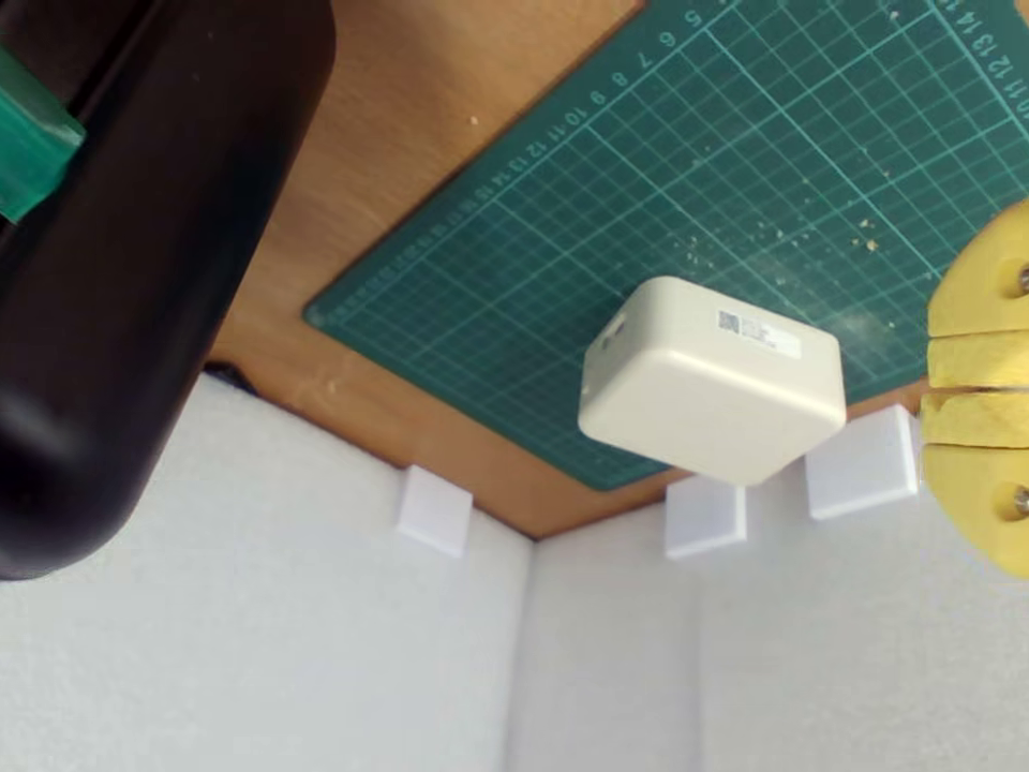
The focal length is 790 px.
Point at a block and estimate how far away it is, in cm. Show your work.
Location: (434, 502)
Edges: (421, 541), (448, 481)
Span in the image = √((448 - 421)² + (541 - 481)²) = 66 px
Physical span ≈ 6.3 cm
Depth = focal length × physical span / span in the image = 790 × 6.3 / 66 = 75.4 cm
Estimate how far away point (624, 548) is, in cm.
72.4
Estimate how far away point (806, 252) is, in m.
0.455
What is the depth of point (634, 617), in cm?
67.6
